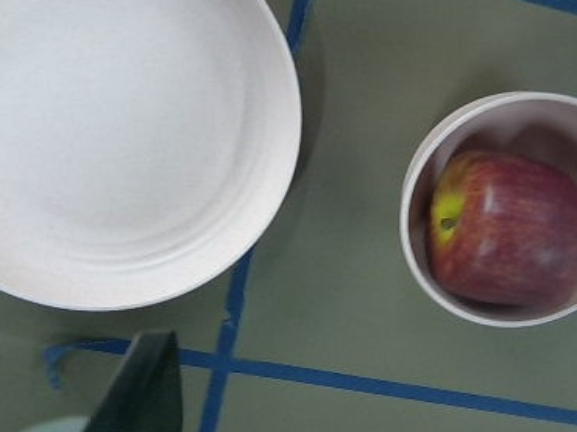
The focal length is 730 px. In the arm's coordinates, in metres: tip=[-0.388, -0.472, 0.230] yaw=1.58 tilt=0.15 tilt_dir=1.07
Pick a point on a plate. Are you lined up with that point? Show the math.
Plate: pixel (78, 86)
Going straight down, the gripper lands at: (318, 128)
Error right in the image ≈ -0.117 m
Error up in the image ≈ 0.027 m
Image right, in the arm's axes = (cos(yaw), sin(yaw)) = (cos(1.58), sin(1.58)) = (-0.009, 1.000)
Image up, in the arm's axes = (-sin(yaw), cos(yaw)) = (-1.000, -0.009)
Move = error right * image right + error up * image up = -0.117 * (-0.009, 1.000) + 0.027 * (-1.000, -0.009) = (-0.026, -0.117) m
Target = tip + move = (-0.388, -0.472) + (-0.026, -0.117) = (-0.414, -0.589) m
Distance to move = sqrt((-0.026)^2 + (-0.117)^2) = 0.120 m
Lined up (within 0.02 m)? 0.120 >= 0.02, so no
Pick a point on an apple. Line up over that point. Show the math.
Apple: pixel (509, 222)
Going straight down, the gripper lands at: (318, 128)
Error right in the image ≈ 0.081 m
Error up in the image ≈ -0.032 m
Image right, in the arm's axes = (cos(yaw), sin(yaw)) = (cos(1.58), sin(1.58)) = (-0.009, 1.000)
Image up, in the arm's axes = (-sin(yaw), cos(yaw)) = (-1.000, -0.009)
Move = error right * image right + error up * image up = 0.081 * (-0.009, 1.000) + (-0.032) * (-1.000, -0.009) = (0.031, 0.081) m
Target = tip + move = (-0.388, -0.472) + (0.031, 0.081) = (-0.357, -0.391) m
Distance to move = sqrt(0.031^2 + 0.081^2) = 0.087 m
Already lined up (within 0.02 m)? 0.087 >= 0.02, so no
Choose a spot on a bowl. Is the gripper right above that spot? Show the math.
Bowl: pixel (560, 130)
Going straight down, the gripper lands at: (318, 128)
Error right in the image ≈ 0.119 m
Error up in the image ≈ 0.000 m
Image right, in the arm's axes = (cos(yaw), sin(yaw)) = (cos(1.58), sin(1.58)) = (-0.009, 1.000)
Image up, in the arm's axes = (-sin(yaw), cos(yaw)) = (-1.000, -0.009)
Move = error right * image right + error up * image up = 0.119 * (-0.009, 1.000) + 0.000 * (-1.000, -0.009) = (-0.001, 0.119) m
Target = tip + move = (-0.388, -0.472) + (-0.001, 0.119) = (-0.389, -0.353) m
Distance to move = sqrt((-0.001)^2 + 0.119^2) = 0.119 m
Lined up (within 0.02 m)? 0.119 >= 0.02, so no
